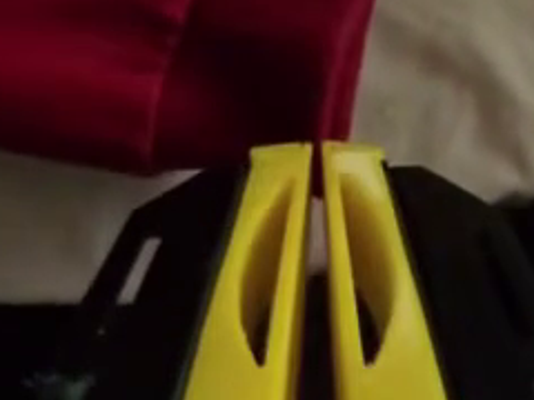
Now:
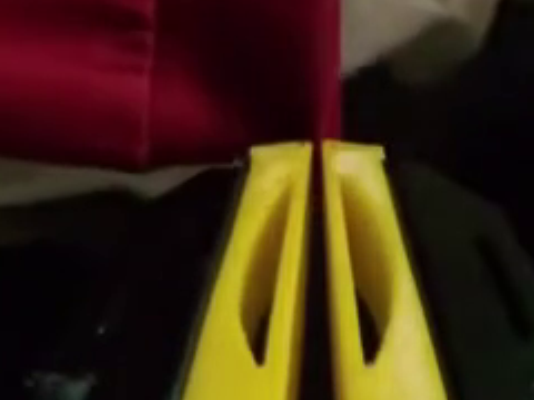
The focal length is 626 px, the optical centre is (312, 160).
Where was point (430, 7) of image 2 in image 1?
[512, 181]
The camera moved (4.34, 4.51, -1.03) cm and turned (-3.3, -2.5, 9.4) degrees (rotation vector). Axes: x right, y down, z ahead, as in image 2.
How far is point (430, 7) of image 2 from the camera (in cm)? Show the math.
In image 1: (512, 181)
Lens distortion: small
With the camera's turn undone = (512, 181) rotated by (3.3, 2.5, -9.4) degrees = (540, 109)
Parallax in x = 540 − 430 = 110 px
Pixels from centre = 540 − 312 = 228 px
Depth = (focal length × move right − pixels from centre × move ahead) / parallax = (626 × 4.34 − 228 × (-1.03)) / 110 = (2716.84 − (-234.84)) / 110 = 2951.68 / 110 = 26.8 cm
